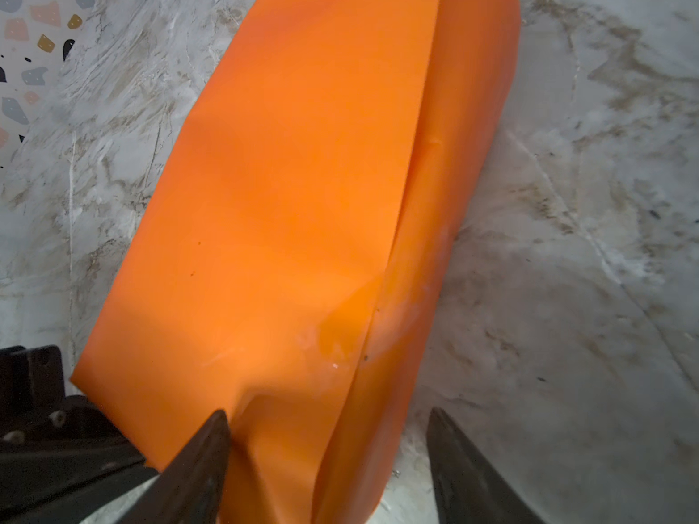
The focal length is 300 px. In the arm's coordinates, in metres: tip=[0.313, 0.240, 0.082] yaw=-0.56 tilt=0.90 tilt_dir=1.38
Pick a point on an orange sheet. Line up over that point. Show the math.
Orange sheet: pixel (268, 312)
Where the gripper would land: (330, 425)
Gap right in the image ≈ -0.015 m
Gap up in the image ≈ 0.031 m
Image right, in the arm's axes = (cos(yaw), sin(yaw)) = (cos(-0.56), sin(-0.56)) = (0.847, -0.531)
Image up, in the arm's axes = (-sin(yaw), cos(yaw)) = (0.531, 0.847)
Move = gap right × image right + gap up × image up = -0.015 × (0.847, -0.531) + 0.031 × (0.531, 0.847) = (0.004, 0.034) m
New position = tip + move = (0.313, 0.240) + (0.004, 0.034) = (0.317, 0.274) m
Distance to move = √(0.004² + 0.034²) = 0.034 m
Lined up already (within 0.02 m)? 0.034 ≥ 0.02, so no
